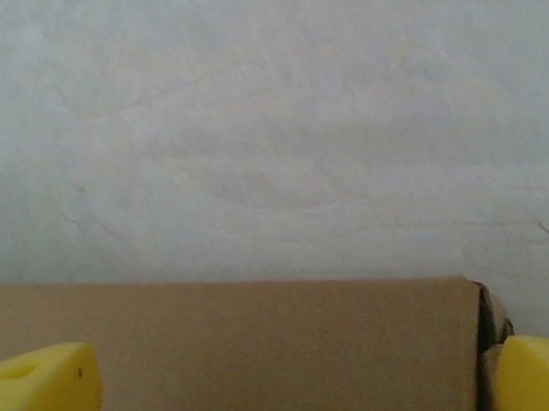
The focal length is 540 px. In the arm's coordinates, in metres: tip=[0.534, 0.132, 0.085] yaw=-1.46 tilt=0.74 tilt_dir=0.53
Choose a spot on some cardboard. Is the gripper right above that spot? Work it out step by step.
Cardboard: pixel (299, 384)
Going straight down, the gripper lands at: (337, 350)
Gap right in the picture ~ -0.008 m
Gap up in the picture ~ -0.006 m
Picture right, in the arm's axes = (cos(yaw), sin(yaw)) = (cos(-1.46), sin(-1.46)) = (0.111, -0.994)
Picture up, in the arm's axes = (-sin(yaw), cos(yaw)) = (0.994, 0.111)
Move = gap right * picture right + gap up * picture up = -0.008 * (0.111, -0.994) + (-0.006) * (0.994, 0.111) = (-0.007, 0.007) m
Goal = tip + move = (0.534, 0.132) + (-0.007, 0.007) = (0.527, 0.139) m
Distance to move = sqrt((-0.007)**2 + 0.007**2) = 0.010 m
Lined up (within 0.02 m)? 0.010 < 0.02, so yes
